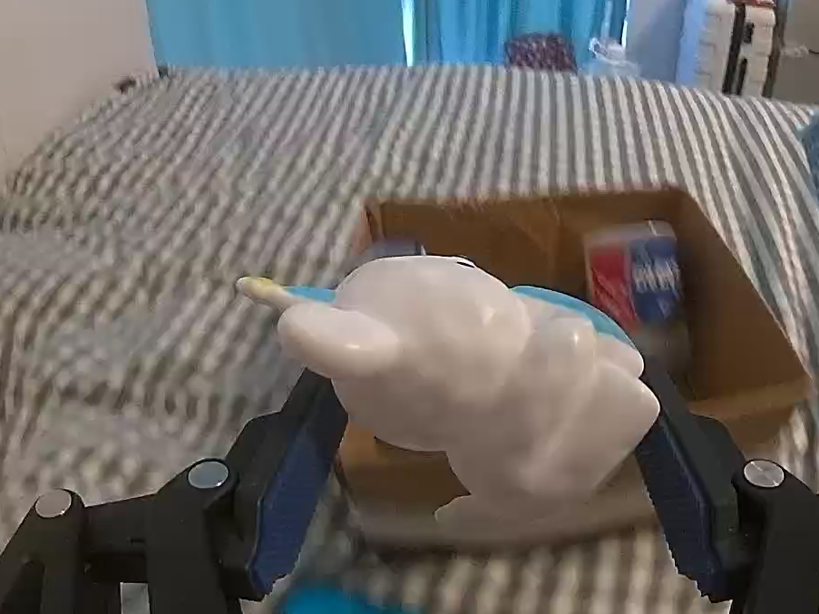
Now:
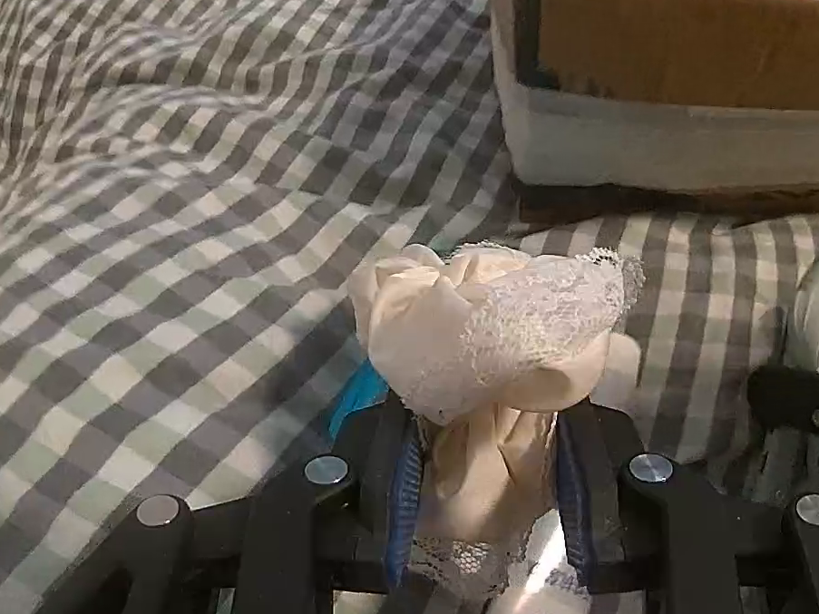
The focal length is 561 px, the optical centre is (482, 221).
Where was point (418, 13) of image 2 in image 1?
hidden
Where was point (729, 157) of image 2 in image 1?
[529, 530]
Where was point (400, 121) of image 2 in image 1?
hidden
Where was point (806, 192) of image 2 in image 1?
[616, 529]
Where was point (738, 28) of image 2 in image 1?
hidden
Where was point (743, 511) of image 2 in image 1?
on the gripper
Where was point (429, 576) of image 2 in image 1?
out of view
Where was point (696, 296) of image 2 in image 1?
out of view
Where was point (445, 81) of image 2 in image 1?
hidden
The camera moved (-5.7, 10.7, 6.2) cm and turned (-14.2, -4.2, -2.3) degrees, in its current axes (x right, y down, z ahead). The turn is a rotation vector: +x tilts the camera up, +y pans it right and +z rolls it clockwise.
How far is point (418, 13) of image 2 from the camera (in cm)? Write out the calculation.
Same point in image 1: hidden, so can't triangulate
Estimated depth ≈ 31.0 cm
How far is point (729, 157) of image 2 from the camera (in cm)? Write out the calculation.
Same point in image 1: (529, 530)
Lens distortion: too large to triangulate
Estimated depth ≈ 19.3 cm
